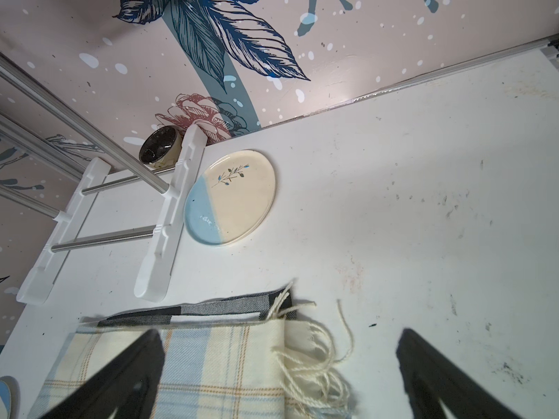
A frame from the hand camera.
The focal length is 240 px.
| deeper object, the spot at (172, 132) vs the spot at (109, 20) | the spot at (172, 132) |
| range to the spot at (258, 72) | 50.7 centimeters |
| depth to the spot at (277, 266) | 38.0 centimeters |
